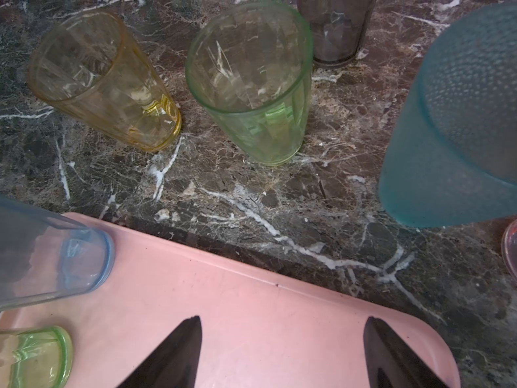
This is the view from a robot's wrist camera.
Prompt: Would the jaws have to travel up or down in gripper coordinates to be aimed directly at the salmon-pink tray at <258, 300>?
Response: Down.

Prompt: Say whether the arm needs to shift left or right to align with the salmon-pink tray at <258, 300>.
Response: Left.

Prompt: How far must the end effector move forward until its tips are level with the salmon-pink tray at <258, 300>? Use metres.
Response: 0.070 m.

